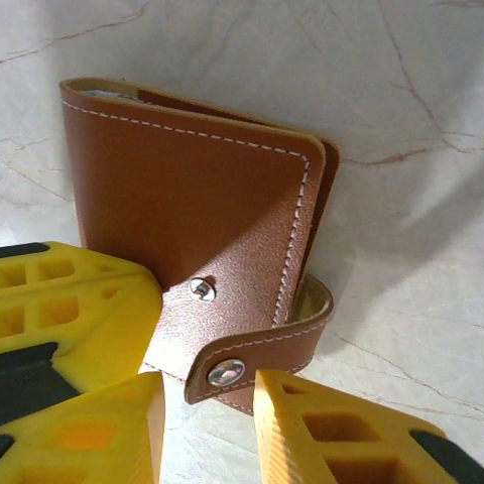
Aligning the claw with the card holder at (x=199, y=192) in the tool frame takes 0.002 m left and 0.040 m up.
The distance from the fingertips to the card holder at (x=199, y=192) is 0.049 m.
